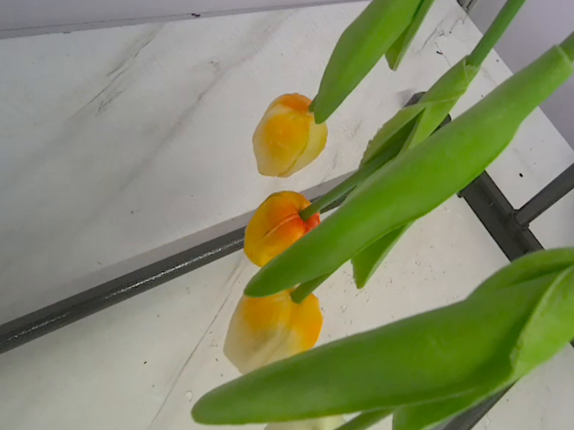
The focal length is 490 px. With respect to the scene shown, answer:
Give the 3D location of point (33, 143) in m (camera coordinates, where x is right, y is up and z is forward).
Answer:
(-0.163, 0.043, 0.359)

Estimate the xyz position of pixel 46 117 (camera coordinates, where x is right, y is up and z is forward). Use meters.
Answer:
(-0.160, 0.062, 0.372)

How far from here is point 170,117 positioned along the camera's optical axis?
15.95 inches

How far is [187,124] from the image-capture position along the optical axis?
0.407 meters

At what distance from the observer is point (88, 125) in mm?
379

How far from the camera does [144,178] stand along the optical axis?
14.62 inches

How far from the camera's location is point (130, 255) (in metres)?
0.339

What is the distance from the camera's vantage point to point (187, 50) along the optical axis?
446 millimetres

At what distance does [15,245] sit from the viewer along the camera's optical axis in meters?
0.322

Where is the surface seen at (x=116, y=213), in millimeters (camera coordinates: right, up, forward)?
(-109, 0, 351)

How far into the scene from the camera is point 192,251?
34.5 cm

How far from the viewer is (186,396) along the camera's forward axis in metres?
0.304

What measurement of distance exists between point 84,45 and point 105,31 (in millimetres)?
22

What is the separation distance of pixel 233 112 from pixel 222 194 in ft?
0.257

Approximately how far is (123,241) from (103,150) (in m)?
0.069

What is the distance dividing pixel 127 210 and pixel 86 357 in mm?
95

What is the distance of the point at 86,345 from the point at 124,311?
0.027 metres
